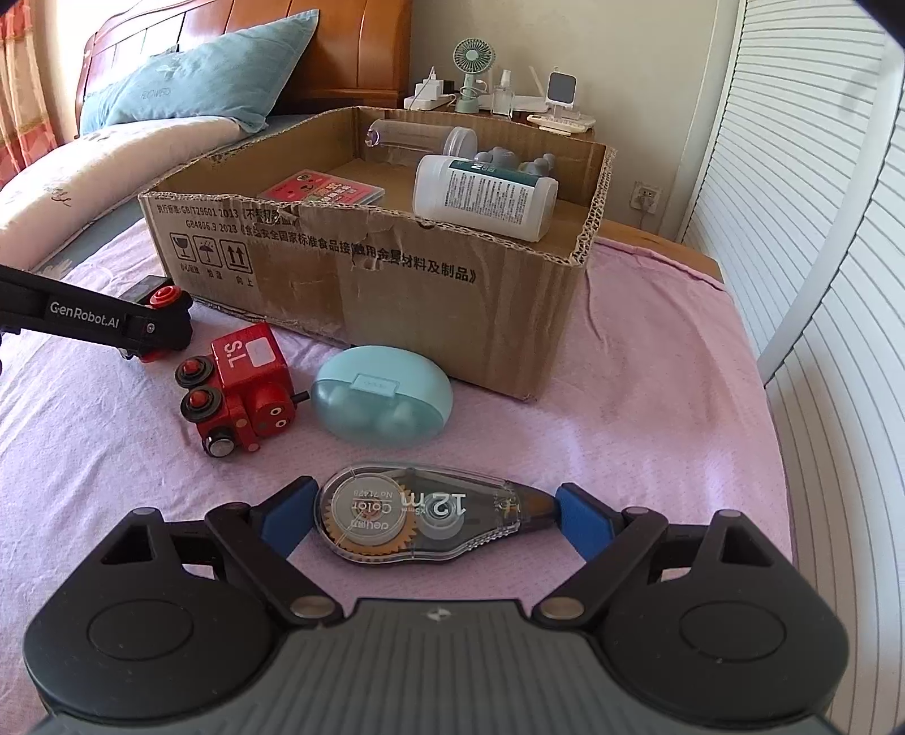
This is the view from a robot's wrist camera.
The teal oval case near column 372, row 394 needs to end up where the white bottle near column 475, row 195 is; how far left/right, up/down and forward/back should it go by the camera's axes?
4.8 cm to the right, 11.8 cm up, 7.2 cm forward
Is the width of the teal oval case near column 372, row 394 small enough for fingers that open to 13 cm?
yep
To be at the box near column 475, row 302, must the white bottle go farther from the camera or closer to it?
closer
